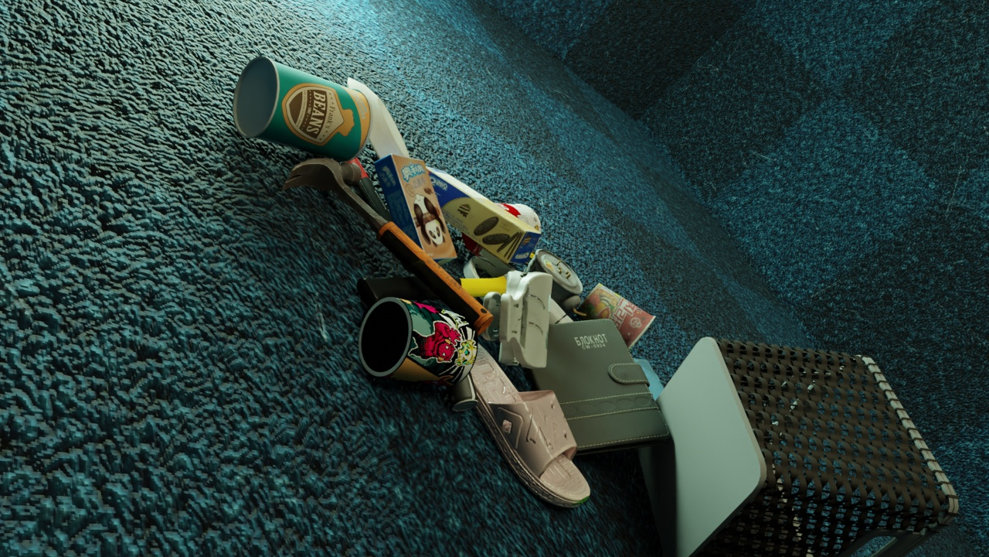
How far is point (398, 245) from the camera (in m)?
0.843
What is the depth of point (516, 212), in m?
1.100
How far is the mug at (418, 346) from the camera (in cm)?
76.6
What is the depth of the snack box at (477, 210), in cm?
106.5
